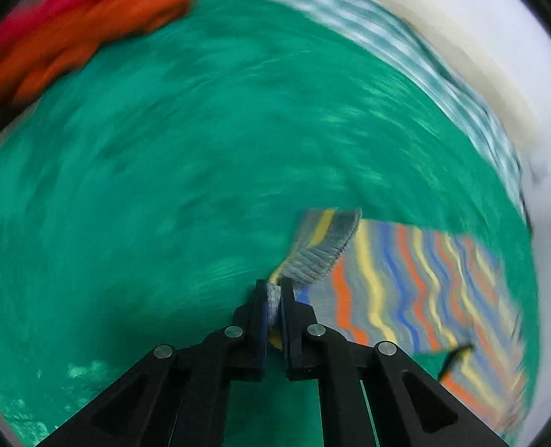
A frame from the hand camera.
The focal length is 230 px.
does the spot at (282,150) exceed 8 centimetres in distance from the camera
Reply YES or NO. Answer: YES
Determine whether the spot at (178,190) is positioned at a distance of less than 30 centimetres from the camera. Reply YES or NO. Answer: YES
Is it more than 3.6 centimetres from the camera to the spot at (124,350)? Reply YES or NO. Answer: YES
